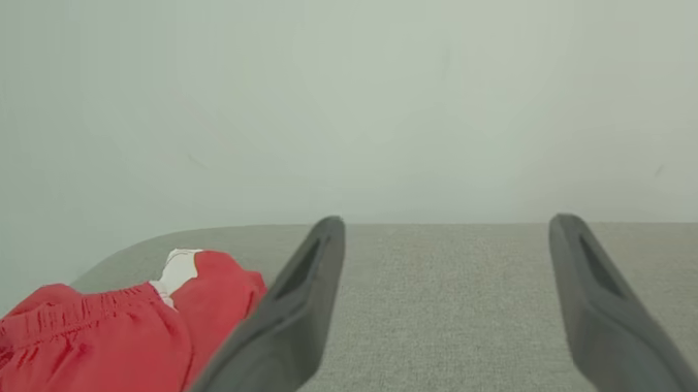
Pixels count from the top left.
(1) Guess how far the shorts located at x=80, y=370 is from the lens. (Unit: centimeters) A rough figure will do.
Solution: About 26 cm
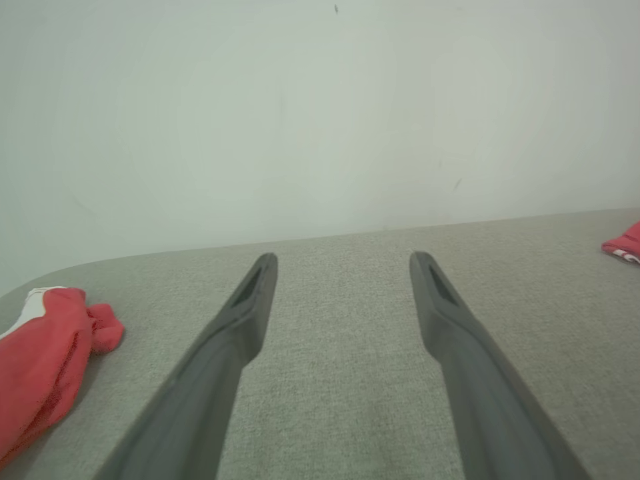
(2) Guess how far the pale wall located at x=313, y=101 is from the lens. (Unit: centimeters) A rough figure will do.
Solution: About 45 cm
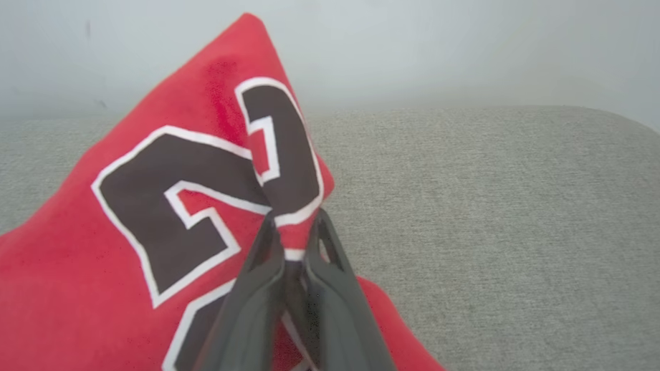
(3) Guess how far pixel x=407, y=216 is from the lens. (Unit: centimeters) A rough figure will do.
Solution: About 20 cm
